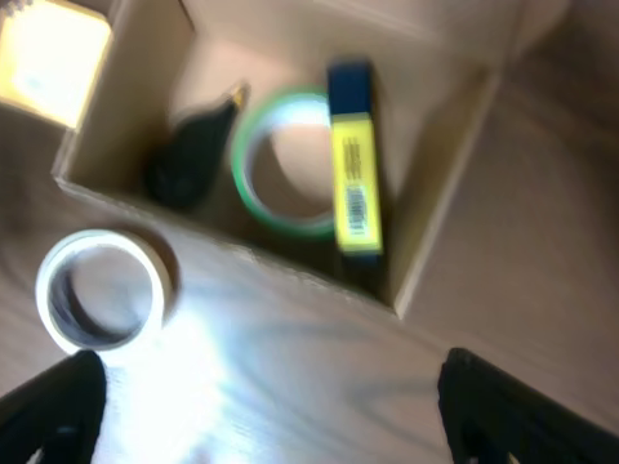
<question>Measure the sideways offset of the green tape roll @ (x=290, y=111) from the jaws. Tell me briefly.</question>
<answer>It comes to 1.4 cm right.</answer>
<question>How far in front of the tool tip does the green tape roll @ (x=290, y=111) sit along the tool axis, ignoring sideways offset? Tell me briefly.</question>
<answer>I'd say 21.8 cm.</answer>
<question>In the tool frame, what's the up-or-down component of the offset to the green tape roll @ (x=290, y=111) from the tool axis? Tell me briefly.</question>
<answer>Estimate: 2.7 cm up.</answer>
